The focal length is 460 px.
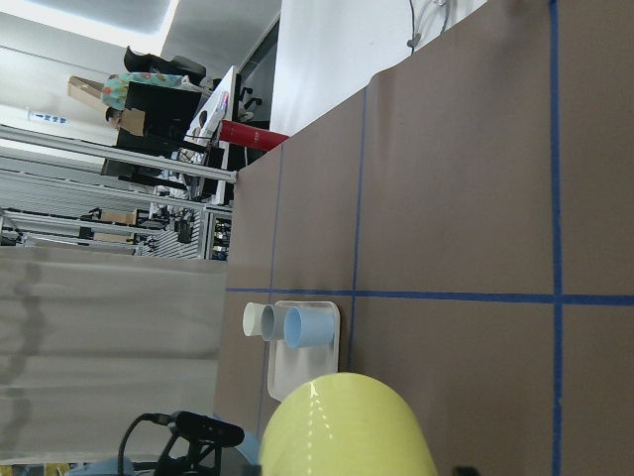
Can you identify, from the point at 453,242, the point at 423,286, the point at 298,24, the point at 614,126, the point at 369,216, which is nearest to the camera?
the point at 614,126

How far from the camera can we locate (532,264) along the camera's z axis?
0.516 m

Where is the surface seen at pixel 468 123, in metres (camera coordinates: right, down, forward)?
(0.207, -0.156, 0.632)

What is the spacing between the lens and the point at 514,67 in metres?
0.572

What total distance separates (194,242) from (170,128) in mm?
605

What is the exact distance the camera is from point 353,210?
87.4cm

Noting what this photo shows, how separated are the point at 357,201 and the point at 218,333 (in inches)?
56.95

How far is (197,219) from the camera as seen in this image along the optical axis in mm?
2188

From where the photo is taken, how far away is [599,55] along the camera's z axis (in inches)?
18.69

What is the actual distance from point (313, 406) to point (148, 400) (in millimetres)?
2019

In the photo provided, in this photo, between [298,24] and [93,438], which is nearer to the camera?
[298,24]

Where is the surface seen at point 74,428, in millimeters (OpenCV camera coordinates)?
(-965, 762, 1811)

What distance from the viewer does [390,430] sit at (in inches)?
5.65

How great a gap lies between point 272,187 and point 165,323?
104.7 cm

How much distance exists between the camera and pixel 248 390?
1234 millimetres

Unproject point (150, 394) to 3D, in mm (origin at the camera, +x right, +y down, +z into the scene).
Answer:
(-713, 668, 1942)

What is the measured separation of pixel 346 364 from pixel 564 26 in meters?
0.607

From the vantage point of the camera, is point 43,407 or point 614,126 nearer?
point 614,126

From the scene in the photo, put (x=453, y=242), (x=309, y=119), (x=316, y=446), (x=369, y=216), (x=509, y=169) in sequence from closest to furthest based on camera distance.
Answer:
(x=316, y=446) → (x=509, y=169) → (x=453, y=242) → (x=369, y=216) → (x=309, y=119)

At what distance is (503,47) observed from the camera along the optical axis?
0.591m

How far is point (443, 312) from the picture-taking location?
63.1cm

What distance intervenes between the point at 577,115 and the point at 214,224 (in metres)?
1.843

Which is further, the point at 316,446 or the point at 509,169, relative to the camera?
the point at 509,169
